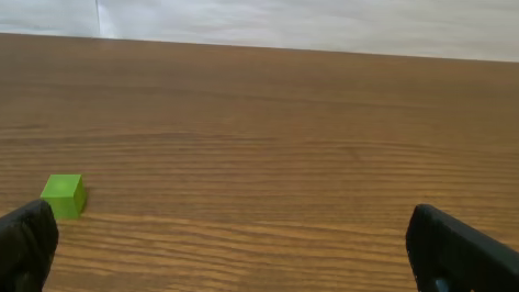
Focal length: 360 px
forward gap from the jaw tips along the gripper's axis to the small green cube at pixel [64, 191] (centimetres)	15
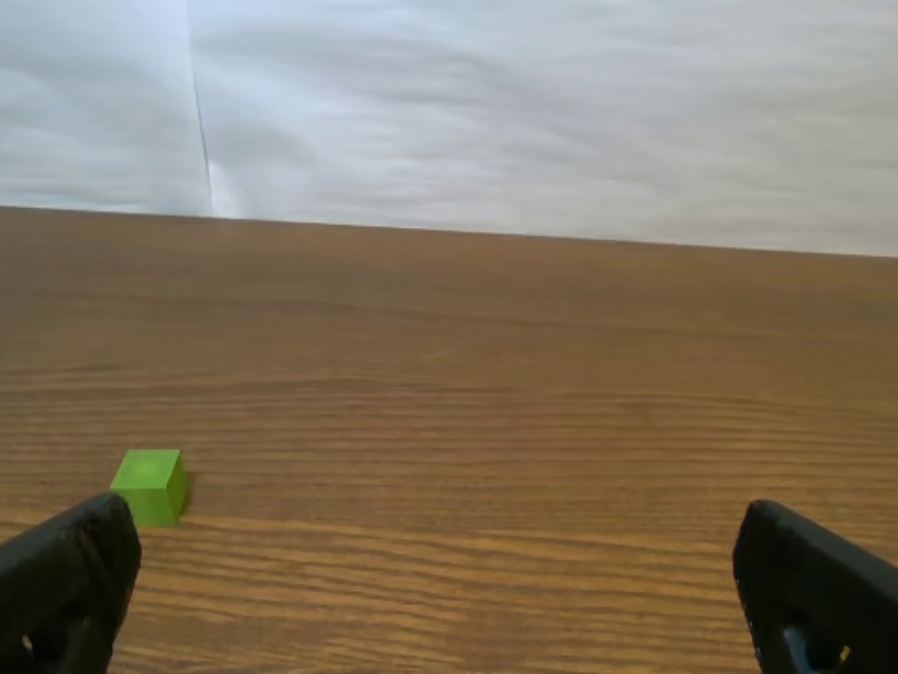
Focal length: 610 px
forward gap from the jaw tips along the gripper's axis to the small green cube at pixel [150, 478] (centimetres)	15
